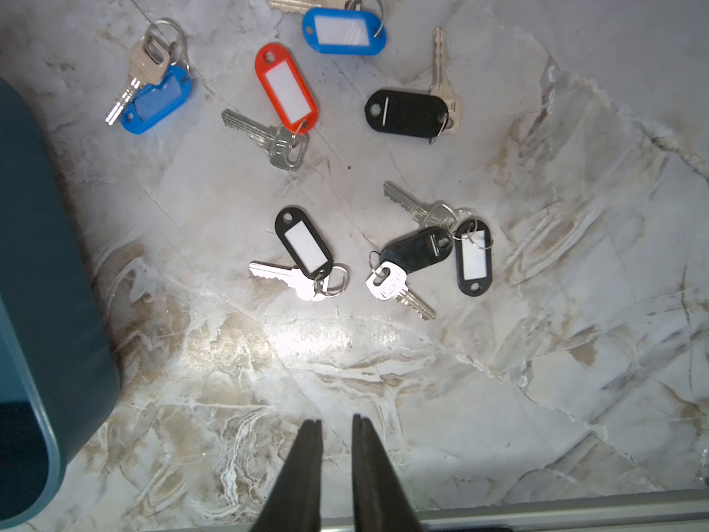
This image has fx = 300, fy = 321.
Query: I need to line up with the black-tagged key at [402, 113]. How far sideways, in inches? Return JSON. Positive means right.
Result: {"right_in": 1.4}
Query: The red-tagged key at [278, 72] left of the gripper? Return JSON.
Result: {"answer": true}
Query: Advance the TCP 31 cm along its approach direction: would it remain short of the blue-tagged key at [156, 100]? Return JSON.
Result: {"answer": false}
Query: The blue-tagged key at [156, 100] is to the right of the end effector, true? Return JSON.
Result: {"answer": false}
